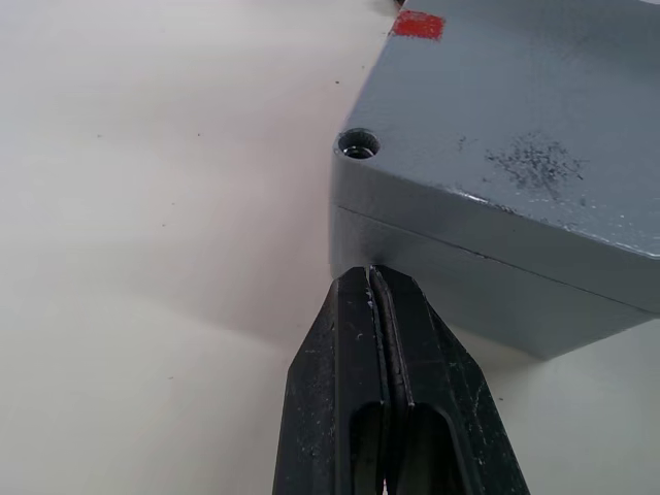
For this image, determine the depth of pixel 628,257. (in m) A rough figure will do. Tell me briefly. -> The range from the camera to pixel 628,257 is 0.07 m.
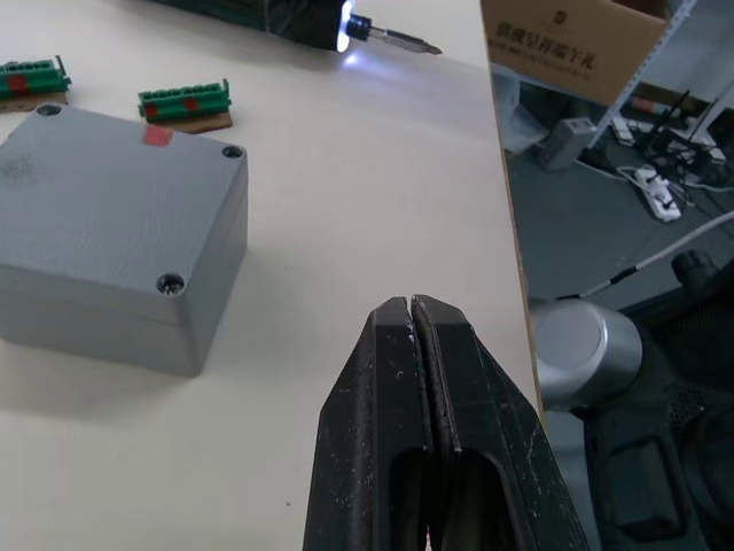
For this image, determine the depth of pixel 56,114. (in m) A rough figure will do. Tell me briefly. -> The range from the camera to pixel 56,114 is 0.16 m.
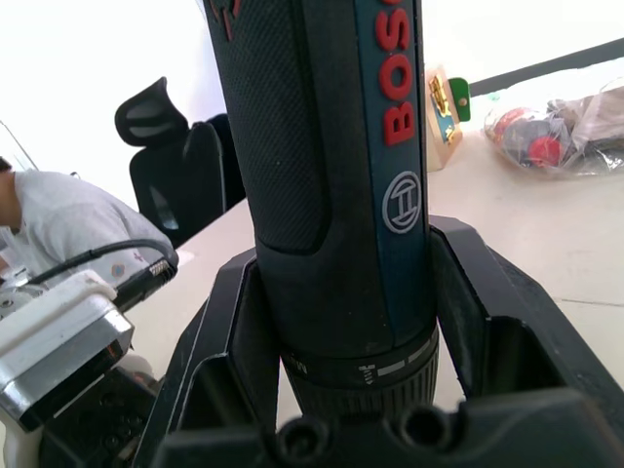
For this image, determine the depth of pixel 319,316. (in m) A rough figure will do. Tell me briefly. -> The range from the camera to pixel 319,316 is 0.07 m.
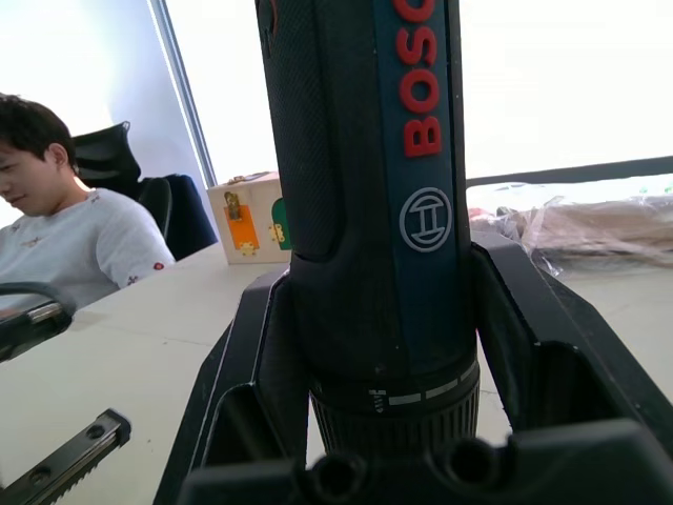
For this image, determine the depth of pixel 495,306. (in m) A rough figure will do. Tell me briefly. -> The range from the camera to pixel 495,306 is 0.07 m.
